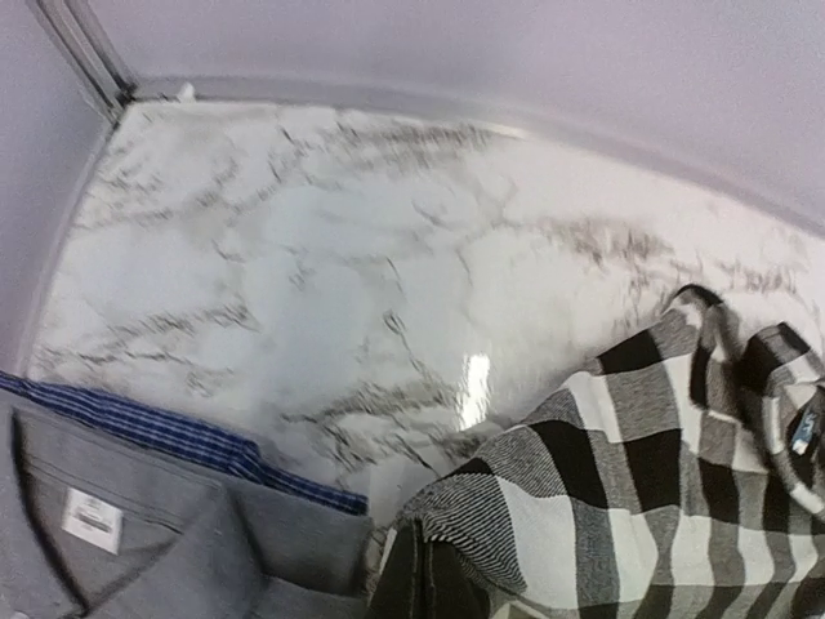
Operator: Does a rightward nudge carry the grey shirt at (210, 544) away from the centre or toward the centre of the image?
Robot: toward the centre
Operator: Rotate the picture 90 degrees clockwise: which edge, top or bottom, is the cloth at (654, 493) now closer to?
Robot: bottom
